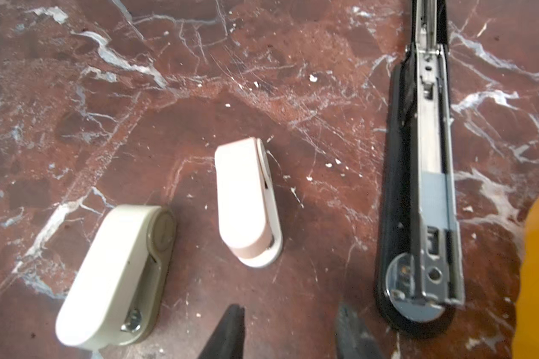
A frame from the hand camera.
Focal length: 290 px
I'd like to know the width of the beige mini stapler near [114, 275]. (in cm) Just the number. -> 4.3
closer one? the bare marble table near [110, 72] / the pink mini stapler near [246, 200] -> pink mini stapler
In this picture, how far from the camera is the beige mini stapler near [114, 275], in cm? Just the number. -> 13.2
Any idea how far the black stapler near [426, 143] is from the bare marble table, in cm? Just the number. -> 24.3
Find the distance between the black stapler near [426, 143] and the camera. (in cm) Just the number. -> 14.6
